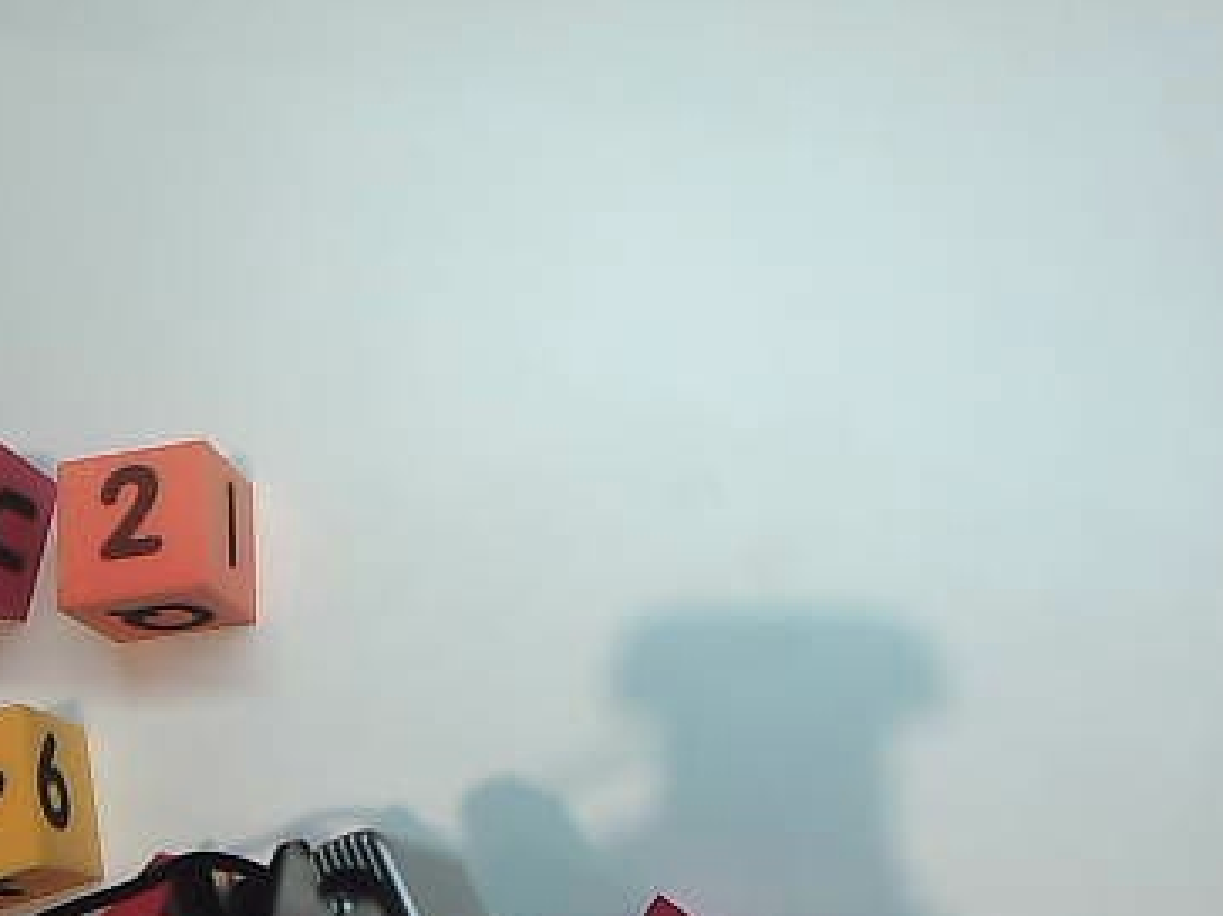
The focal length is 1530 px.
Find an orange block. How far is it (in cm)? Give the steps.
Pixel: (160, 516)
Edge pixels: (63, 544), (251, 536)
Span in pixels = √((251 - 63)² + (544 - 536)²) = 188 px
Actual span ≈ 6.2 cm
Distance from the camera = focal length · actual span / span in pixels = 1530 · 6.2 / 188 = 50.5 cm
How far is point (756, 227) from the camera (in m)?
0.55
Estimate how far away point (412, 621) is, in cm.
52.0
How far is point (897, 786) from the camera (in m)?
0.47
